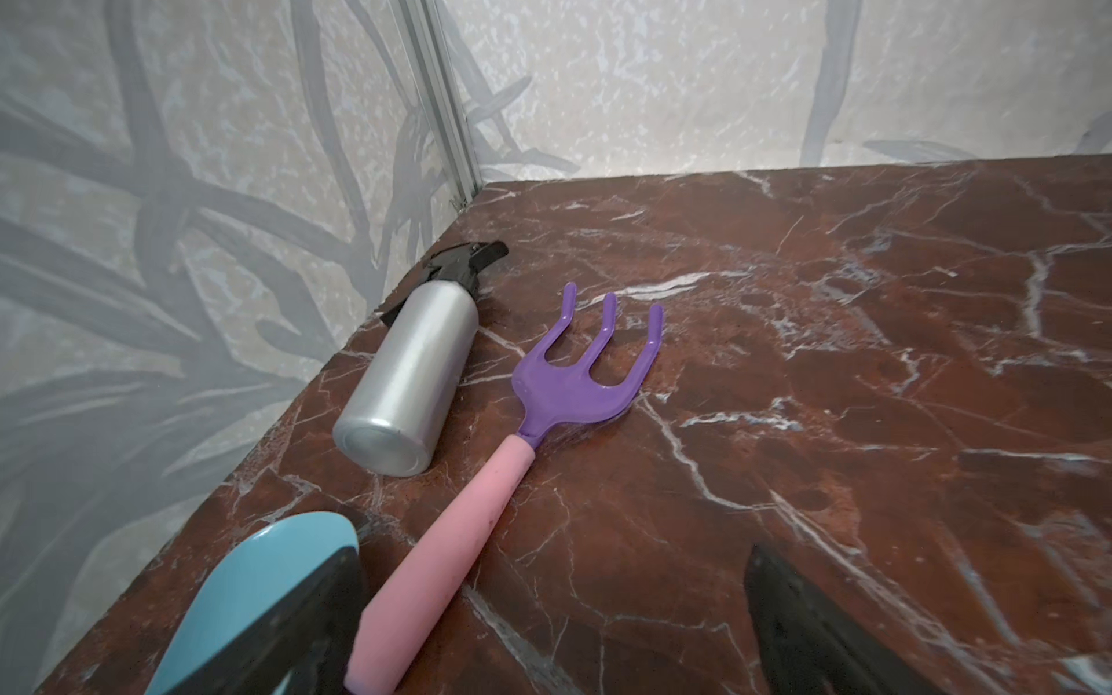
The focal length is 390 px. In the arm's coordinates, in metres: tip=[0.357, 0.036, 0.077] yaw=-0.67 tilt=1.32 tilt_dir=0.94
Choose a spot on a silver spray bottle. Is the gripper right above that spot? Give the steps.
Silver spray bottle: pixel (388, 428)
Going straight down, the gripper lands at: (586, 649)
Error right in the image ≈ -0.083 m
Error up in the image ≈ 0.074 m
Image right, in the arm's axes = (cos(yaw), sin(yaw)) = (cos(-0.67), sin(-0.67)) = (0.784, -0.621)
Image up, in the arm's axes = (-sin(yaw), cos(yaw)) = (0.621, 0.784)
Move = error right × image right + error up × image up = -0.083 × (0.784, -0.621) + 0.074 × (0.621, 0.784) = (-0.019, 0.110) m
Goal = tip + move = (0.357, 0.036) + (-0.019, 0.110) = (0.338, 0.146) m
Length of the move = √((-0.019)² + 0.110²) = 0.112 m
Lined up (within 0.02 m)? 0.112 ≥ 0.02, so no
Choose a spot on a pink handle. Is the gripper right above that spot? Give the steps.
Pink handle: pixel (403, 611)
Going straight down, the gripper lands at: (586, 649)
Error right in the image ≈ -0.065 m
Error up in the image ≈ 0.010 m
Image right, in the arm's axes = (cos(yaw), sin(yaw)) = (cos(-0.67), sin(-0.67)) = (0.784, -0.621)
Image up, in the arm's axes = (-sin(yaw), cos(yaw)) = (0.621, 0.784)
Move = error right × image right + error up × image up = -0.065 × (0.784, -0.621) + 0.010 × (0.621, 0.784) = (-0.045, 0.048) m
Goal = tip + move = (0.357, 0.036) + (-0.045, 0.048) = (0.312, 0.084) m
Length of the move = √((-0.045)² + 0.048²) = 0.066 m
Lined up (within 0.02 m)? 0.066 ≥ 0.02, so no
